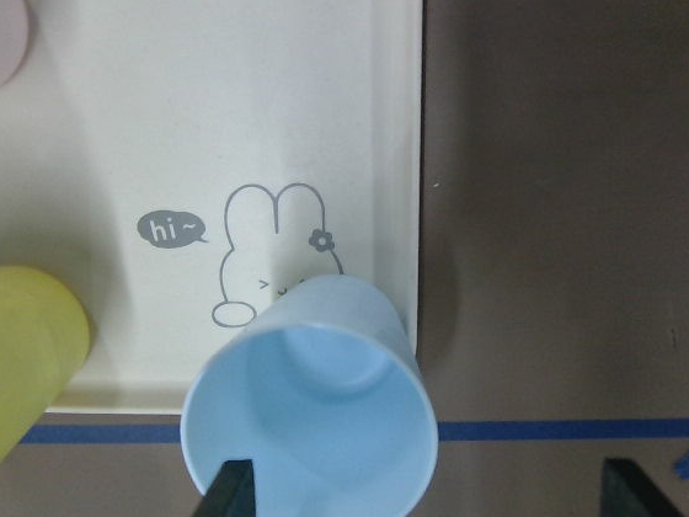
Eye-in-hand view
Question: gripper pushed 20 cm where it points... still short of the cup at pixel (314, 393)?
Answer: no

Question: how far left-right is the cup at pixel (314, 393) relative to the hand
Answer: left 1.8 in

